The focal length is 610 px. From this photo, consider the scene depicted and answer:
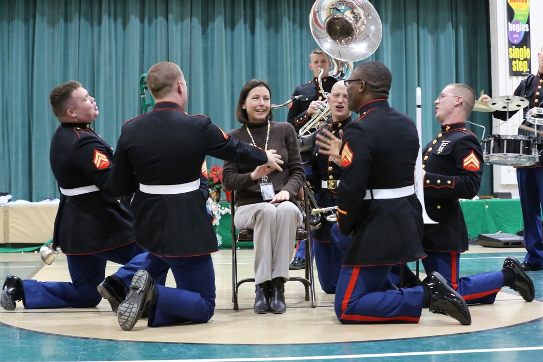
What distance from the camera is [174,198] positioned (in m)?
3.20

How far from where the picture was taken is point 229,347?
2.80 metres

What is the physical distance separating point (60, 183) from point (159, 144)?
98 centimetres

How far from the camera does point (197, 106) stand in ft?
29.4

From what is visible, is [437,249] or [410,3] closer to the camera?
[437,249]

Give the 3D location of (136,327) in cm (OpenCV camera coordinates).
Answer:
(-72, 78, 327)

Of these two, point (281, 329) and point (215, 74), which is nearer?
point (281, 329)

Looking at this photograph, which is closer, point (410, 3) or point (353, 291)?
point (353, 291)

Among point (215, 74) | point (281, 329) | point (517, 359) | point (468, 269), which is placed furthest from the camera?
point (215, 74)

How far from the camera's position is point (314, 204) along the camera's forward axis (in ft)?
14.2

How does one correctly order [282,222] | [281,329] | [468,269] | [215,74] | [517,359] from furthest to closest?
[215,74], [468,269], [282,222], [281,329], [517,359]

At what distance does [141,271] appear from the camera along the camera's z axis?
3.02 m

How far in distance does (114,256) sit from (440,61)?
7143mm

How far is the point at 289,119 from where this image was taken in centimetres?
594

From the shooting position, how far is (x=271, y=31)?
9180mm

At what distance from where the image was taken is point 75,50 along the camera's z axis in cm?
877

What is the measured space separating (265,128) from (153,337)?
1.68 meters

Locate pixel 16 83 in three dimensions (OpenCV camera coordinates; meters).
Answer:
(-3.60, -1.38, 8.67)

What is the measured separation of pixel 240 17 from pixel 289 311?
626 cm

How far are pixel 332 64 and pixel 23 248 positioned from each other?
179 inches

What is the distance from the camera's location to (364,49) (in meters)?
4.79

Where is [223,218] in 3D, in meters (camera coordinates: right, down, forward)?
(-0.58, 0.46, 7.46)

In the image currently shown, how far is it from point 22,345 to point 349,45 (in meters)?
3.26
